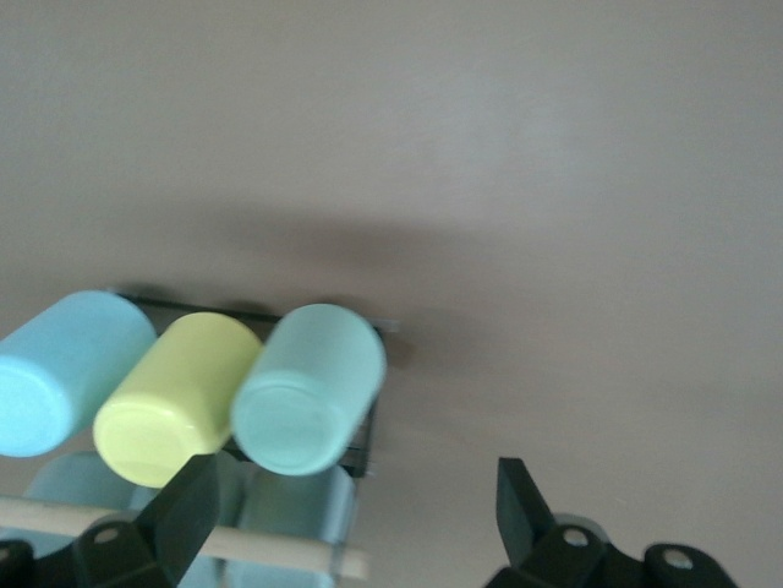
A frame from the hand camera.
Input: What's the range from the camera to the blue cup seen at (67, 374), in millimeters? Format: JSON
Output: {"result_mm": 237}
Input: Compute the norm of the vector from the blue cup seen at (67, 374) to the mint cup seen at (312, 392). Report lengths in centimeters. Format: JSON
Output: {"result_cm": 12.7}
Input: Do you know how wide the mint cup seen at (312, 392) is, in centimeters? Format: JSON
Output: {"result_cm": 6.5}
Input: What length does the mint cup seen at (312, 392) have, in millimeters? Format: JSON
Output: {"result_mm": 103}
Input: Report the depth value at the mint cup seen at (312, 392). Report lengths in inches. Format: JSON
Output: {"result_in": 8.9}
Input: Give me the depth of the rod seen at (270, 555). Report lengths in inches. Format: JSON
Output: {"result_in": 8.9}
